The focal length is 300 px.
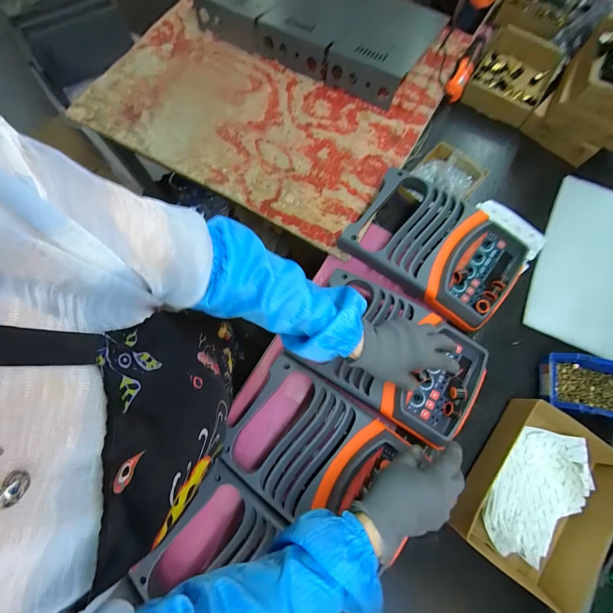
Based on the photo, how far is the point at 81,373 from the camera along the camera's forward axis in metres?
0.176

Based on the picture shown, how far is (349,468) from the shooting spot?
457mm

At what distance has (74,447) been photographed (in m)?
0.166

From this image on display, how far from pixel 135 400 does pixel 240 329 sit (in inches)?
16.11

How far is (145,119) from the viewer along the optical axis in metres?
0.740

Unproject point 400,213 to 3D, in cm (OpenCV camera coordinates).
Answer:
(22.0, -21.8, 69.2)

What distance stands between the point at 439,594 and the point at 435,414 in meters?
0.298

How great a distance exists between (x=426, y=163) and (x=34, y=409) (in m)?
0.813

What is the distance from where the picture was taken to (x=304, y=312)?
0.350 metres

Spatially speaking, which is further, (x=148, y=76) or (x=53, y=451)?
(x=148, y=76)

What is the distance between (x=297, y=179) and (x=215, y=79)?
40.0cm

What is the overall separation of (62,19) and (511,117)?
179.6 centimetres

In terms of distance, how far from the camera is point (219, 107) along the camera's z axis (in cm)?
76.7

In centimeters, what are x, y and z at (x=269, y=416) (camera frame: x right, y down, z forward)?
(-6.8, 20.5, 55.2)

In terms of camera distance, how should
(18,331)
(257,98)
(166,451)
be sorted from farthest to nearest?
(257,98) > (166,451) > (18,331)

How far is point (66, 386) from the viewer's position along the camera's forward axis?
6.55 inches

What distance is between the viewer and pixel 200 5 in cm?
81.0

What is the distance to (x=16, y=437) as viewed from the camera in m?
0.139

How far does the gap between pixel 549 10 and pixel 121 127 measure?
128.6 cm

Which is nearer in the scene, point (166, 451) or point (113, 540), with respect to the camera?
point (113, 540)

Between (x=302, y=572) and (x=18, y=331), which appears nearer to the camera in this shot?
(x=18, y=331)

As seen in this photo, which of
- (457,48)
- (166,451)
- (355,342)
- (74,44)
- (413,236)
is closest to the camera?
(166,451)

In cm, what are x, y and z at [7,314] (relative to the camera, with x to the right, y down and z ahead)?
(-15.2, 0.4, 15.0)
